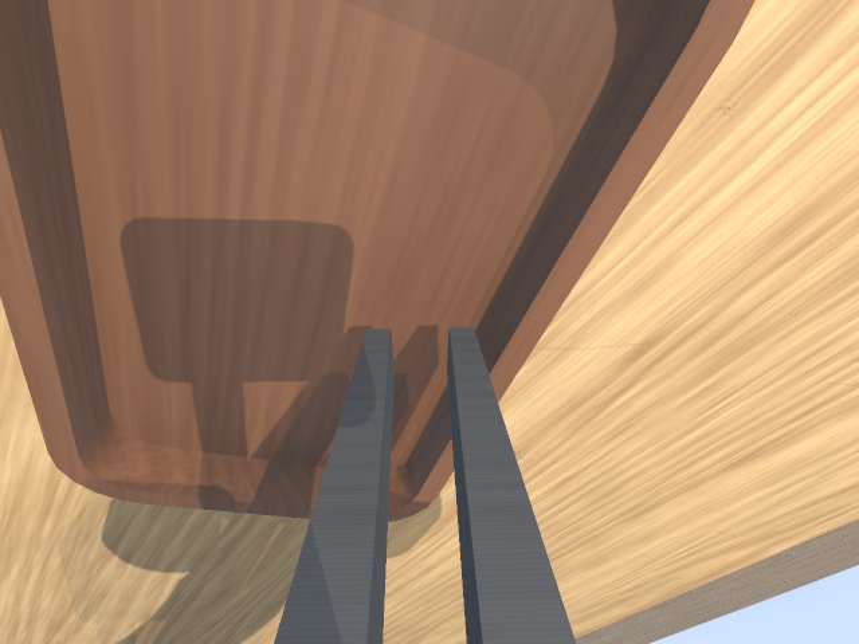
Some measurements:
[INFO] fingertips to the tray located at (309, 215): 4.2cm.
[INFO] claw tip to the spot at pixel (381, 120) distance: 5.3cm.
[INFO] L/R of the spot at pixel (403, 540) w.r.t. gripper: Left.
[INFO] side shift to align with the spot at pixel (401, 362): 0.6cm left.
